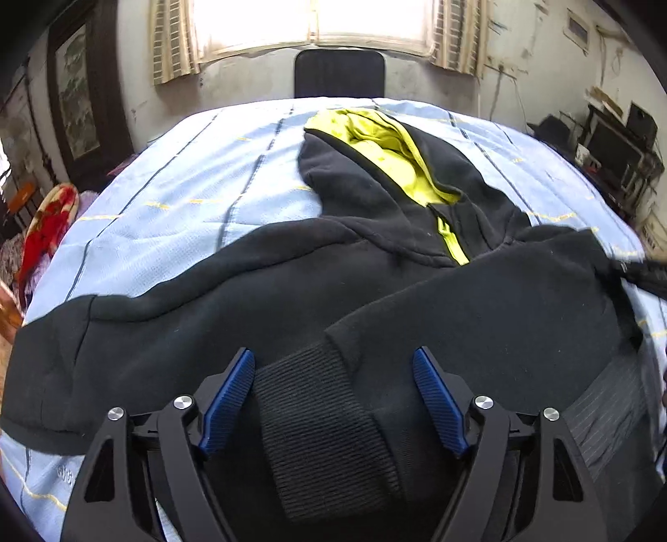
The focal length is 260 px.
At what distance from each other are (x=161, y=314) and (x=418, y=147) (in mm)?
269

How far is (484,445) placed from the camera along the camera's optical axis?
0.05 m

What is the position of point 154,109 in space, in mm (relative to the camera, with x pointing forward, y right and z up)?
(897, -988, 961)

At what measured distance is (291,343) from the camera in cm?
12.4

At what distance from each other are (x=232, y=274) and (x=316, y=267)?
0.159 ft

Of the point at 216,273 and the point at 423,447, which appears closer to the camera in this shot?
the point at 423,447

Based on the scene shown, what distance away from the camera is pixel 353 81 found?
91.6 cm

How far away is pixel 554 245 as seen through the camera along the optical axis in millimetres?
167

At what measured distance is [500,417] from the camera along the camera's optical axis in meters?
0.06

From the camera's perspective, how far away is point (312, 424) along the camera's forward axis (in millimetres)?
92

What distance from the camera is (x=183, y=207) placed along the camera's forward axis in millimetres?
207

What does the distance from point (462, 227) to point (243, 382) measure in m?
0.18

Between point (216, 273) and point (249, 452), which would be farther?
point (216, 273)

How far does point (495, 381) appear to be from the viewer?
0.342ft

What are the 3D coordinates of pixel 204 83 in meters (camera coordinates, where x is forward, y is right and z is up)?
(0.872, -0.657, 1.014)

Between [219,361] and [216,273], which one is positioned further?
[216,273]

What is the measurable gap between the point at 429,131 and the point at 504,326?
36.8 centimetres

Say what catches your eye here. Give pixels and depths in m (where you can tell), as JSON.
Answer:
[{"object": "yellow-lined hood", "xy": [388, 154], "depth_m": 0.248}, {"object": "black hoodie", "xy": [267, 300], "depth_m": 0.131}, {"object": "light blue cover", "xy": [188, 184], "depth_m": 0.235}, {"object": "black chair", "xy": [339, 74], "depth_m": 0.892}, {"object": "red patterned cloth", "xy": [46, 225]}]
